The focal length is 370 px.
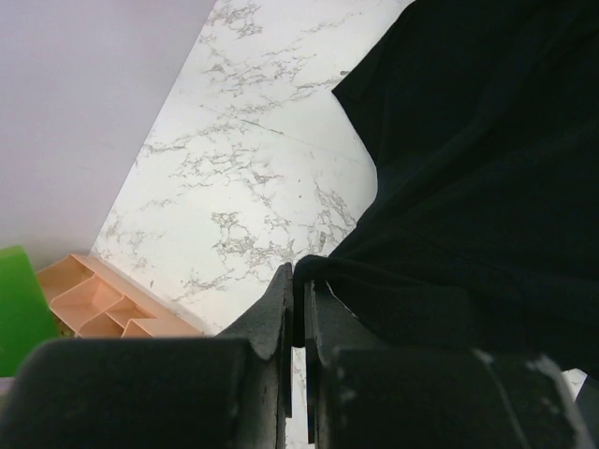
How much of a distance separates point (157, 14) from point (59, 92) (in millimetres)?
201

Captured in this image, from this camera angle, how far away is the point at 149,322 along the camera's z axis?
47.5 cm

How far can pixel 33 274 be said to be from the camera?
1.714ft

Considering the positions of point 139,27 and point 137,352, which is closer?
point 137,352

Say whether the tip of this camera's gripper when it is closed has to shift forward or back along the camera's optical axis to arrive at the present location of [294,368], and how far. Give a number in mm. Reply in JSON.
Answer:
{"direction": "back", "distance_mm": 69}

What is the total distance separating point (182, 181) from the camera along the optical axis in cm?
59.8

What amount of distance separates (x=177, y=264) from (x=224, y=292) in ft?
0.334

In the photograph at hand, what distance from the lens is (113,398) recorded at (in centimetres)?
3.1

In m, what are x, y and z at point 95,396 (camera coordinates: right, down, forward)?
(-0.018, 0.014, 0.031)

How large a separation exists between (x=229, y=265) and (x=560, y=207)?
0.397 m

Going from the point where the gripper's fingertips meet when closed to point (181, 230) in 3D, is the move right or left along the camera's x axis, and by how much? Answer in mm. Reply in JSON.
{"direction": "left", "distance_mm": 193}

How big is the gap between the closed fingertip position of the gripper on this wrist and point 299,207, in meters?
0.350

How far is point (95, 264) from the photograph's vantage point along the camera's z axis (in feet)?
2.027

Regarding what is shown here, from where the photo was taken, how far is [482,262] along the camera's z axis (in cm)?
31.6

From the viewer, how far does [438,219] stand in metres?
0.351

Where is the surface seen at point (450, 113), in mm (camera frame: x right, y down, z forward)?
(166, -128, 417)

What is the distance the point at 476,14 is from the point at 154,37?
1.597 ft

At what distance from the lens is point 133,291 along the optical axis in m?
0.567

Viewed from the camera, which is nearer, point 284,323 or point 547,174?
point 284,323

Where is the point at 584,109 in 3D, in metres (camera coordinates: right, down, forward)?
(0.276, -0.115, 0.359)

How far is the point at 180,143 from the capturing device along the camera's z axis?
24.39 inches

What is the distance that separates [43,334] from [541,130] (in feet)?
2.241

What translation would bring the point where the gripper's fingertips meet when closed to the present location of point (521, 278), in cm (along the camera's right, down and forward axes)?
(18.1, 2.4, 15.1)

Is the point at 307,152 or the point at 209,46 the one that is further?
the point at 209,46

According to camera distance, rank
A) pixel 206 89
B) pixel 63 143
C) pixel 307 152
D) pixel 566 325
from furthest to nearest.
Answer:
pixel 206 89 > pixel 63 143 > pixel 307 152 > pixel 566 325

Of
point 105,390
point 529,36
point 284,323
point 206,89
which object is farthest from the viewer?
point 206,89

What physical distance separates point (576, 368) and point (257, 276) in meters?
0.356
